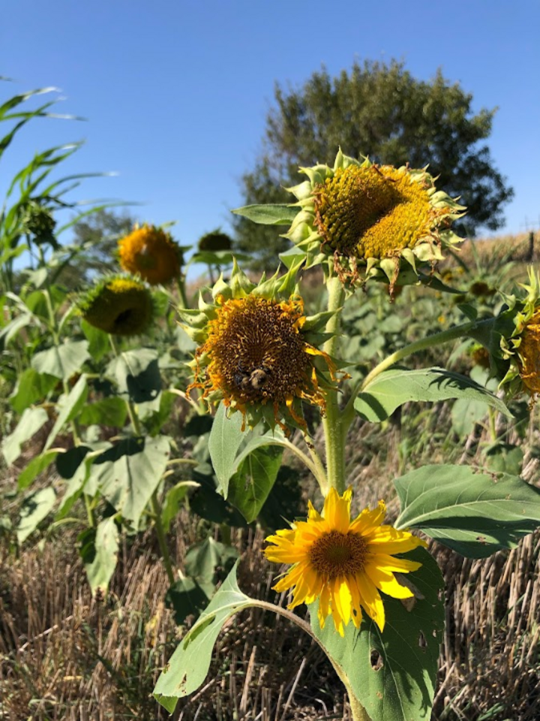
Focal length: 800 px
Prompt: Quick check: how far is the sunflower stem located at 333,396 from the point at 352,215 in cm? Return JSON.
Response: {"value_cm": 14.4}

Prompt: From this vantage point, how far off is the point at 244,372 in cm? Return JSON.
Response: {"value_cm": 57.7}

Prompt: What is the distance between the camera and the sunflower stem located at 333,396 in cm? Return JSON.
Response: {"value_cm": 64.1}

